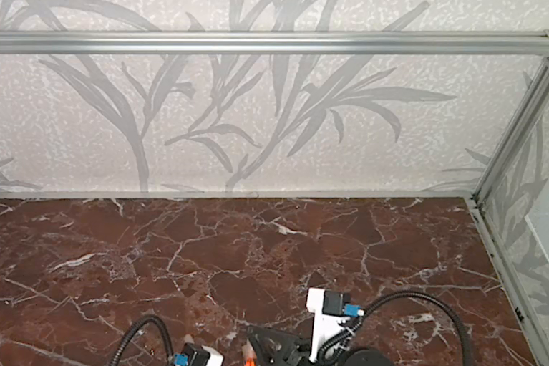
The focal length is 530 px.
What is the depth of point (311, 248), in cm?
114.7
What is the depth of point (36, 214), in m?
1.208
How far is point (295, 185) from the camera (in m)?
1.274
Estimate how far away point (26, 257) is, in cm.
112.8
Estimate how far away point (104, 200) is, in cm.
124.2
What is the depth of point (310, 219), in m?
1.203
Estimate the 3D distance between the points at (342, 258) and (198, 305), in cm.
33.0
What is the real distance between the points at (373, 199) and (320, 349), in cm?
70.0
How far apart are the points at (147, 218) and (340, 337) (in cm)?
66.6
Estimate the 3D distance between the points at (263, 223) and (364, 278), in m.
0.252
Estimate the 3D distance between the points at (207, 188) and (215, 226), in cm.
13.0
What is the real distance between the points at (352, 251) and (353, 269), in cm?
5.4
